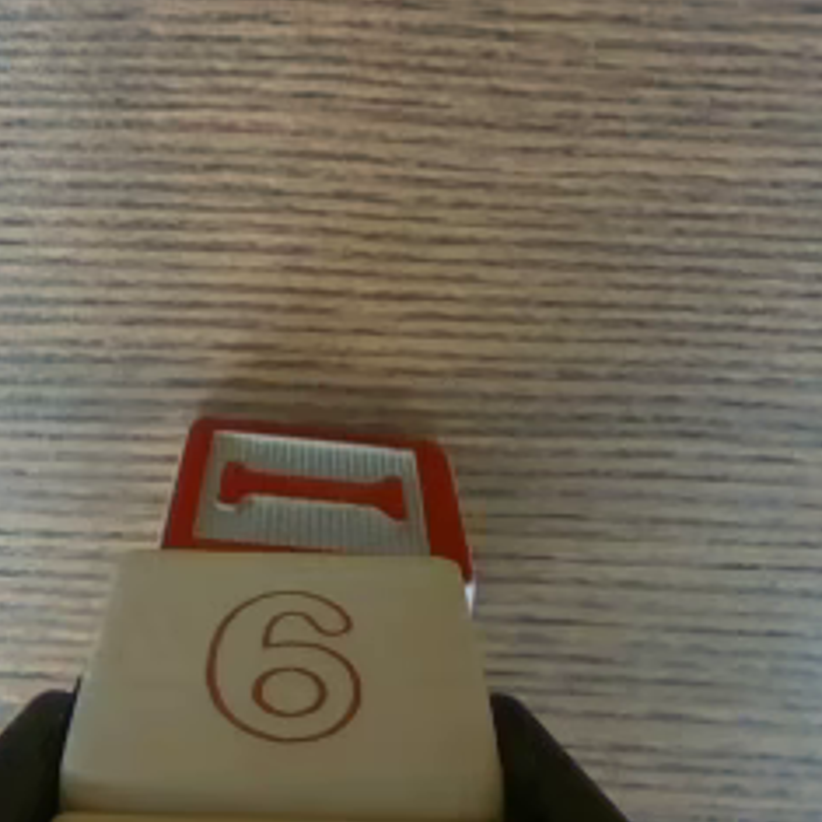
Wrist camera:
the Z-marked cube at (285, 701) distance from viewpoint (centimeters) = 8
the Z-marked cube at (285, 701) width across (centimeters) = 3
